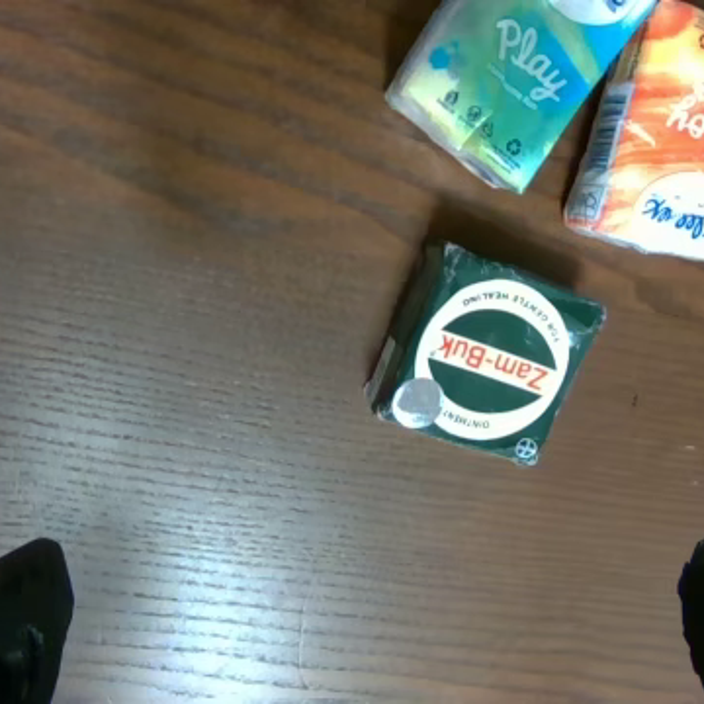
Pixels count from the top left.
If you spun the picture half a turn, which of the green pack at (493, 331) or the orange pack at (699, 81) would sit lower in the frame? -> the orange pack
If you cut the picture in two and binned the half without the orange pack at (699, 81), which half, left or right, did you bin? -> left
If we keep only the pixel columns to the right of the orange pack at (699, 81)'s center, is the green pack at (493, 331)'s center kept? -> no
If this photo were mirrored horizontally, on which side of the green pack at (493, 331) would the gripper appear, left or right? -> right
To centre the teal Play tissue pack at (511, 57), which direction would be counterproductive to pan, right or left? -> left
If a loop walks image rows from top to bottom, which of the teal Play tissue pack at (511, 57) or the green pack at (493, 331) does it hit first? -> the teal Play tissue pack
